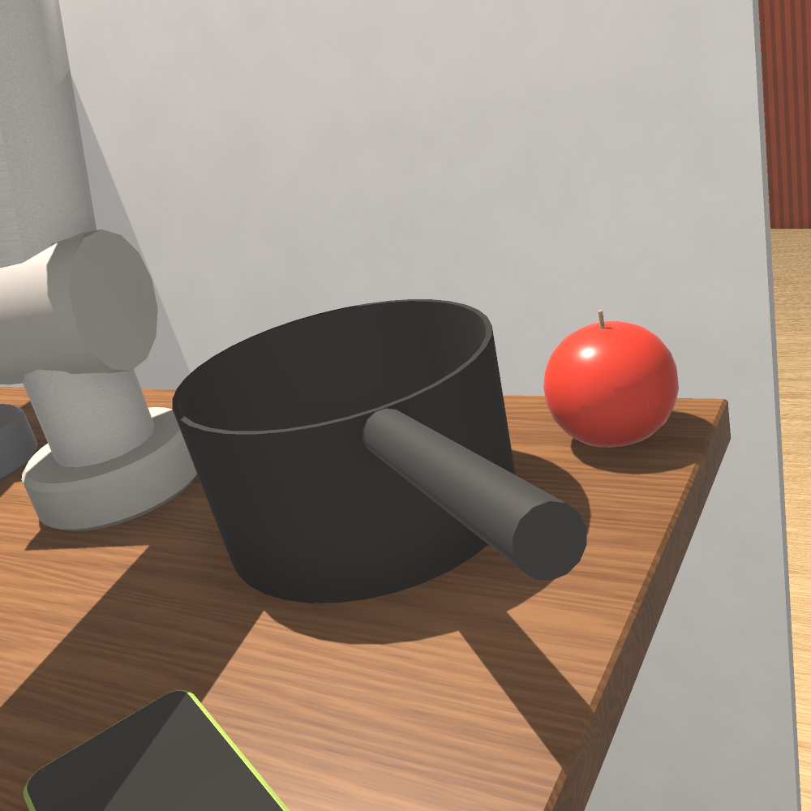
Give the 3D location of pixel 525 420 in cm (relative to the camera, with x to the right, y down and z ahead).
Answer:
(7.6, 1.0, 57.0)

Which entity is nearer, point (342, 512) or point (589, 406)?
point (342, 512)

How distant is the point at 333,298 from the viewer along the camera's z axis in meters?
0.774

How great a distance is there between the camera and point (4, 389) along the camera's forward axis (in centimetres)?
87.9

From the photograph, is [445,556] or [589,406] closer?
[445,556]

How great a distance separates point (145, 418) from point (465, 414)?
256mm

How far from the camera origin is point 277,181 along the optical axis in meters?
0.746

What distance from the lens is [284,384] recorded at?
21.61 inches

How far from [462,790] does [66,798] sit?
15.3 cm

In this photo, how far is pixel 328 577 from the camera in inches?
16.84

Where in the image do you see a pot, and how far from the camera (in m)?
(330, 476), 0.403 m

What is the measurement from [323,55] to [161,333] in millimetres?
345

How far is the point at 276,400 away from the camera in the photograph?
21.58 inches

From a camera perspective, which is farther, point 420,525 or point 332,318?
point 332,318

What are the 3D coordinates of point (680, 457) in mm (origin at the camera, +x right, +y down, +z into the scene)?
(150, 28, 488)

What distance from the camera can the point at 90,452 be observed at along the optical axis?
1.843ft

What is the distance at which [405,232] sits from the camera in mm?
710

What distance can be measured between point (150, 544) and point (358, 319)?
0.596 ft
